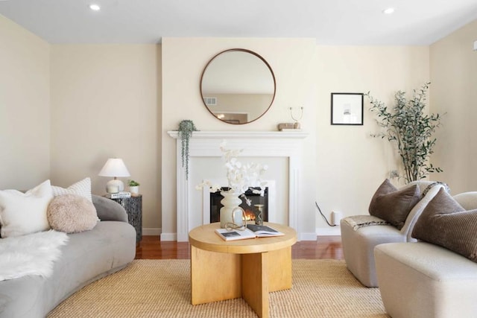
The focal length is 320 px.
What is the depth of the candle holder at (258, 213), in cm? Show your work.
Endpoints: (258, 204), (258, 225)
True size ≈ 16.5 cm
Size in pixels = 225 - 204 = 21 px
Depth = focal length × true size / size in pixels = 320 × 16.5 / 21 = 251.4 cm
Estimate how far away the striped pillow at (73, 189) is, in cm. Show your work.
Endpoints: (52, 191), (91, 189)
True size ≈ 35.1 cm
Size in pixels = √((91 - 52)² + (191 - 189)²) = 39 px
Depth = focal length × true size / size in pixels = 320 × 35.1 / 39 = 288.0 cm
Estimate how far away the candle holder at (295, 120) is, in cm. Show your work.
Endpoints: (292, 107), (293, 128)
True size ≈ 27.4 cm
Size in pixels = √((293 - 292)² + (128 - 107)²) = 21 px
Depth = focal length × true size / size in pixels = 320 × 27.4 / 21 = 417.5 cm
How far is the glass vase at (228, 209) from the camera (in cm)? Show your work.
Endpoints: (226, 191), (225, 227)
True size ≈ 27.9 cm
Size in pixels = √((226 - 225)² + (227 - 191)²) = 36 px
Depth = focal length × true size / size in pixels = 320 × 27.9 / 36 = 248.0 cm
